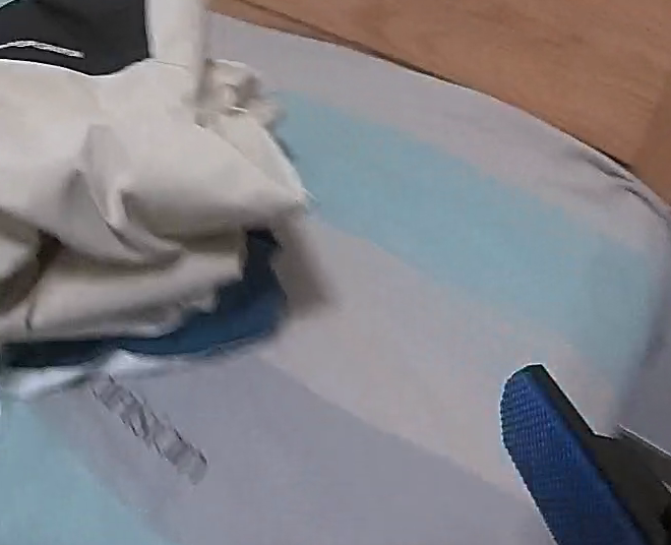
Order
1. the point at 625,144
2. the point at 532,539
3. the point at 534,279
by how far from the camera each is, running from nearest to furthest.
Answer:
the point at 532,539 → the point at 534,279 → the point at 625,144

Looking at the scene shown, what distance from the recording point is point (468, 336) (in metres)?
0.502

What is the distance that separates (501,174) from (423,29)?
21.6cm

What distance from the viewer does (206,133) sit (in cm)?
36.4

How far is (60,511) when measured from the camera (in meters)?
0.368

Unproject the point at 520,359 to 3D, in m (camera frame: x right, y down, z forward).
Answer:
(0.149, 0.072, 0.489)

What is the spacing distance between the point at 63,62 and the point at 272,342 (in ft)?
0.888

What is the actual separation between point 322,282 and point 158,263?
0.547 ft

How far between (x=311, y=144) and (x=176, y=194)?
0.308m

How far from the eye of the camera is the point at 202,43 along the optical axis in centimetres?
45.9

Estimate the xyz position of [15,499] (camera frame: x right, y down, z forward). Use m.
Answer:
(-0.209, 0.161, 0.366)

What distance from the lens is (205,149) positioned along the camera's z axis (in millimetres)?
359

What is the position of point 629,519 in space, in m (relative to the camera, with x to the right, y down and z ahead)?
(0.040, 0.034, 0.073)

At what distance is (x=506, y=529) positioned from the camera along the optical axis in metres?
0.395

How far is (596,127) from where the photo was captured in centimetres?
66.6

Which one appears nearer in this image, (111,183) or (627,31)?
(111,183)

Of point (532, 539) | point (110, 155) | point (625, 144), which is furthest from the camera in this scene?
point (625, 144)

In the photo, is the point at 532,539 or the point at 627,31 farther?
the point at 627,31

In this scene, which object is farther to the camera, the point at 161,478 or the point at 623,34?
the point at 623,34

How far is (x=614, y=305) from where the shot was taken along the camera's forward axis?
1.771 ft

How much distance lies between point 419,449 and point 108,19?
0.409 m

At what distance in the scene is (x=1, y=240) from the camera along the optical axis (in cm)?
33.7

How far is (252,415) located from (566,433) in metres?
0.365
